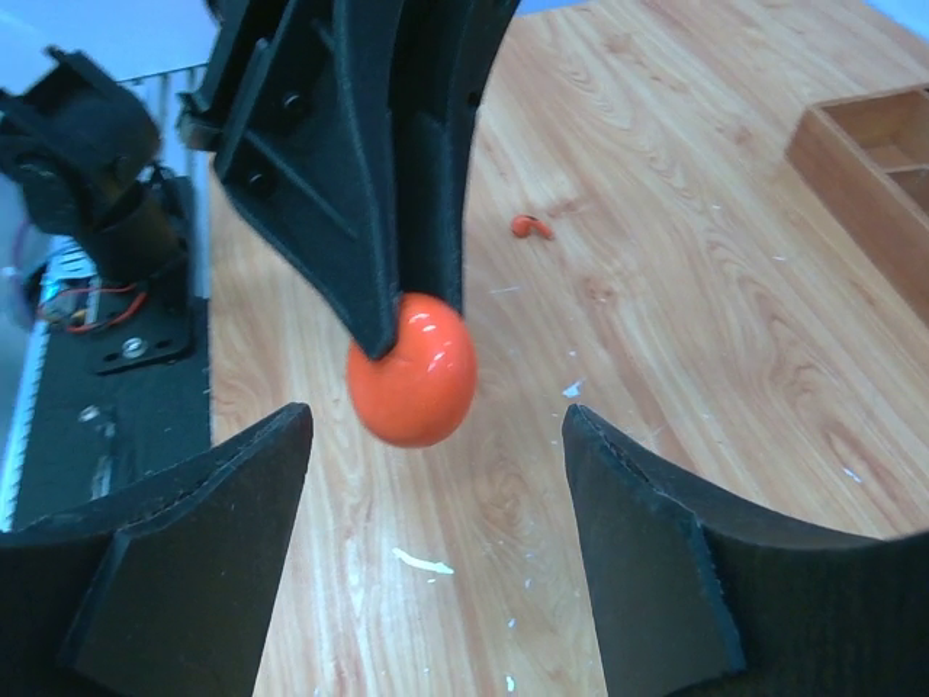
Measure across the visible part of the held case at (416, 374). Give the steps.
Physical size ~ 4.5 cm
Edge pixels: (363, 424), (466, 329)
Size in pixels = sqrt((466 - 363)**2 + (424 - 329)**2) = 140 px
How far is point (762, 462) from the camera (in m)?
0.320
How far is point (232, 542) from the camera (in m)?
0.099
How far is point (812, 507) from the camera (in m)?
0.303
